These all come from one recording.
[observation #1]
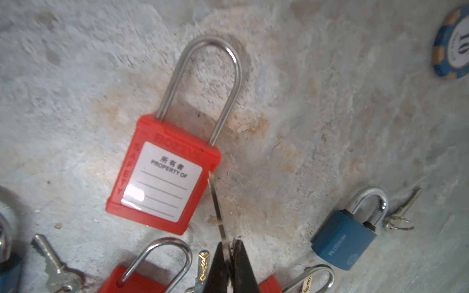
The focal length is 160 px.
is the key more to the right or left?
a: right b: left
b
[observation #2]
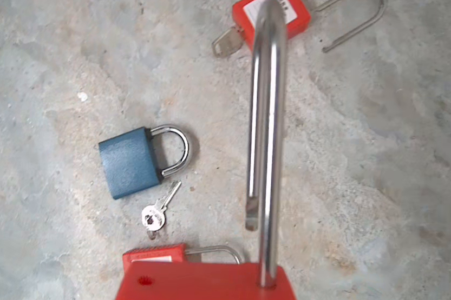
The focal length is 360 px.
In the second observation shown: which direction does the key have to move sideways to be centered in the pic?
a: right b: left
a
